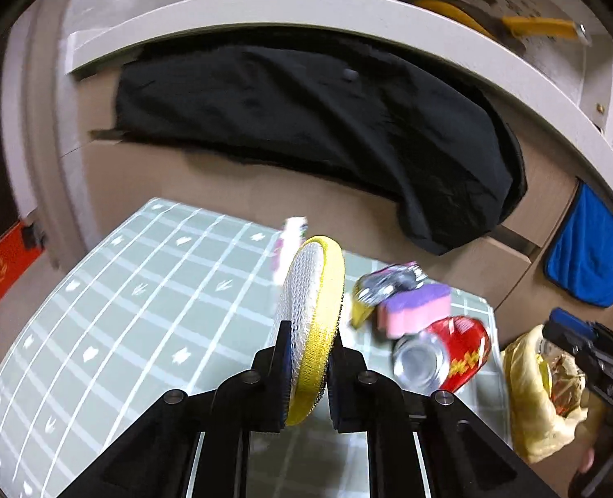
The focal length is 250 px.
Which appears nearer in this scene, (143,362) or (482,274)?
(143,362)

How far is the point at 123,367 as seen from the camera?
16.8 centimetres

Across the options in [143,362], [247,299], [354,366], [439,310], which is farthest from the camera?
[247,299]

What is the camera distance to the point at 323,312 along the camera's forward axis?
92 millimetres

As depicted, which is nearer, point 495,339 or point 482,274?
point 495,339

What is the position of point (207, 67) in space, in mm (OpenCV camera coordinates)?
(-123, -229, 238)

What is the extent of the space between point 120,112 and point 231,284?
36.3 cm

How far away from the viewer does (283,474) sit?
13.4 centimetres

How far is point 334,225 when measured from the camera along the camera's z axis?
34.5cm

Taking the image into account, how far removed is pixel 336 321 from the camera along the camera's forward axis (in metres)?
0.092

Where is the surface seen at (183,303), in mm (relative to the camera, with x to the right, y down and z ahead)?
(-131, 56, 242)

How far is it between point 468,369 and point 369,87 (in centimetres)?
31.1

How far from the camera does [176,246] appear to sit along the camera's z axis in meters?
0.304

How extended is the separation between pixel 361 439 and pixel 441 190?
264 mm

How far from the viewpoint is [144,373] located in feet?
0.562

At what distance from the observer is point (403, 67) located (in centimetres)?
19.1

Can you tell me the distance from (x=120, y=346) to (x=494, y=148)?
43.7 centimetres
